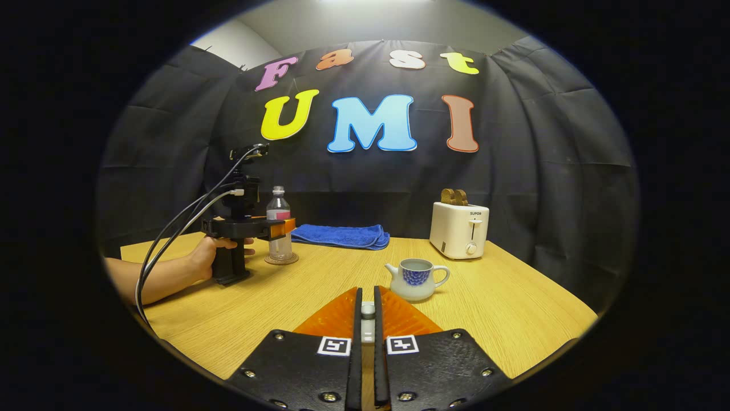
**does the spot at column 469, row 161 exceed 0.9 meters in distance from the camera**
No.

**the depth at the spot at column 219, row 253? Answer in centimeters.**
23.8

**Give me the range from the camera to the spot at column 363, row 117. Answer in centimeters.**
65.0

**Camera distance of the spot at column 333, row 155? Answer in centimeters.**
68.1

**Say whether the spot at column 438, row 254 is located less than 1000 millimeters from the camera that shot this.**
Yes.

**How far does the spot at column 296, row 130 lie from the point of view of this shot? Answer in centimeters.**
67.7

